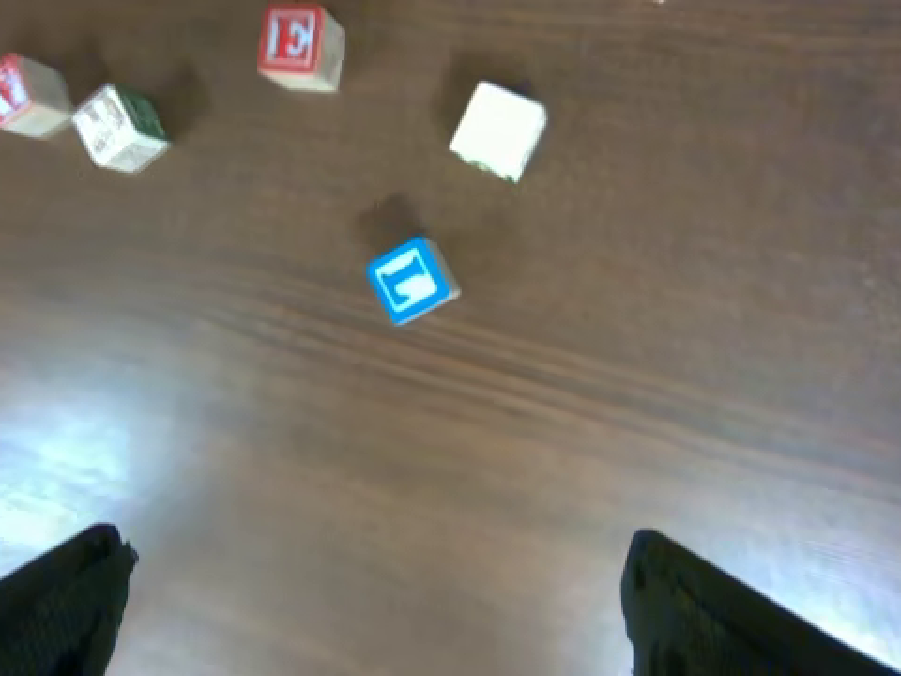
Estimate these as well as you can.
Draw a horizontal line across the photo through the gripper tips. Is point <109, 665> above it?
No.

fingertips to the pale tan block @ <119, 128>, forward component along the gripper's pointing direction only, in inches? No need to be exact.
Approximately 10 in.

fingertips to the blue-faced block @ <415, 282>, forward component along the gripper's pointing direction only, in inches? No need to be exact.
Approximately 7 in.

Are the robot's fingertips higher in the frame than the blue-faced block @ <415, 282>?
No.

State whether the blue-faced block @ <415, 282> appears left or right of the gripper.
Right.

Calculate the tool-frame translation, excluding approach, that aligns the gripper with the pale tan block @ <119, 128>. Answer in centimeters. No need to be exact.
Left 13 cm and up 4 cm.

